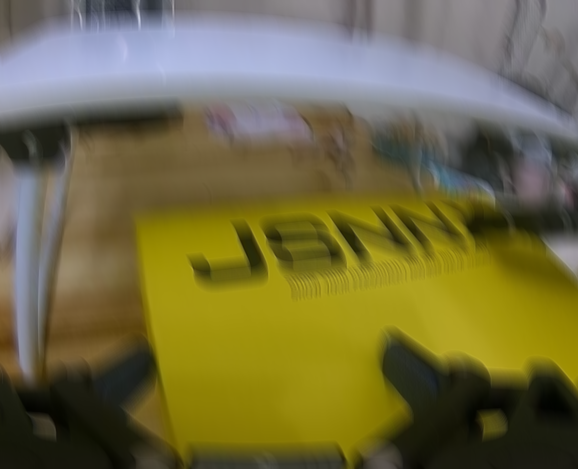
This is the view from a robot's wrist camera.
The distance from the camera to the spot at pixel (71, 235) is 356 mm.
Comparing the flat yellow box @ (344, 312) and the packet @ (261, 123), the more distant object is the packet.
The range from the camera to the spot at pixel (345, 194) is 521 mm.
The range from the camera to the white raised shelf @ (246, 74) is 142 mm.
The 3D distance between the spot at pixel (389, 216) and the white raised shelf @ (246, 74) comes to 146 mm.
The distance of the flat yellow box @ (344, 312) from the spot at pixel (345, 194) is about 367 mm.
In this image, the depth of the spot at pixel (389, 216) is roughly 251 mm.
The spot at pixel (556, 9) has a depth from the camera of 672 mm.
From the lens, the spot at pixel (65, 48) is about 172 mm away.
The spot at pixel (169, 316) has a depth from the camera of 151 mm.
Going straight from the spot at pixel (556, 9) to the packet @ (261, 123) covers 815 mm.
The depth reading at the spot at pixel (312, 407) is 127 mm.
